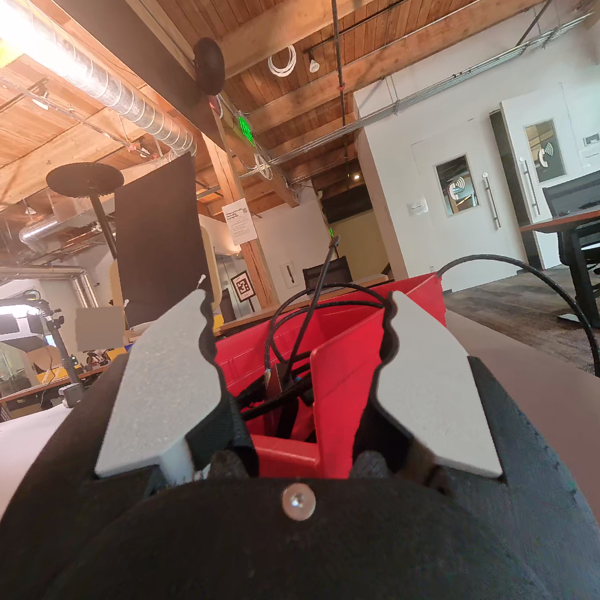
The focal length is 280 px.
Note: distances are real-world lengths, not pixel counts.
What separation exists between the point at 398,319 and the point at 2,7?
2573 millimetres

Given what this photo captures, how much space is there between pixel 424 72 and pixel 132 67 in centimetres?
419.9

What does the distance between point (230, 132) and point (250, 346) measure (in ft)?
12.51

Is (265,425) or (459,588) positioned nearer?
(459,588)

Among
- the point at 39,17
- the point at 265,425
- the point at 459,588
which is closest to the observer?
the point at 459,588

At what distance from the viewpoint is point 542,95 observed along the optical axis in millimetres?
3988

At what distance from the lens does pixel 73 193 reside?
184.6 cm

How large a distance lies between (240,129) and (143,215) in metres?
3.59

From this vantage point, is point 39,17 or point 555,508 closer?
point 555,508

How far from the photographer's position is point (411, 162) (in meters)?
4.45

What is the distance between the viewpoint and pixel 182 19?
8.615 feet

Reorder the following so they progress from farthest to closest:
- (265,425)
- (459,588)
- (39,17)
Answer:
(39,17) → (265,425) → (459,588)

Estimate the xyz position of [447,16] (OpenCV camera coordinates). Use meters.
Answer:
(1.810, -3.484, 3.598)

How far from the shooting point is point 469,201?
434.6 cm

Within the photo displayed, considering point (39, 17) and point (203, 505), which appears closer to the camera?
point (203, 505)

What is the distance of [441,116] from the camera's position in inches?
168.97

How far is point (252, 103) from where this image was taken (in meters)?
4.02

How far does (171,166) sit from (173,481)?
0.92 m

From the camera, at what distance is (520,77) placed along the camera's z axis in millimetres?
4058

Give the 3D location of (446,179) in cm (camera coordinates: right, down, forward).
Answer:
(222.4, -182.2, 438.1)

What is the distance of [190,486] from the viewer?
0.167 ft

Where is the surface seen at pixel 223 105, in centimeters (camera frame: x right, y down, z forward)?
(-89.5, -224.6, 332.6)

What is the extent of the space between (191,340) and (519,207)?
5.37 metres
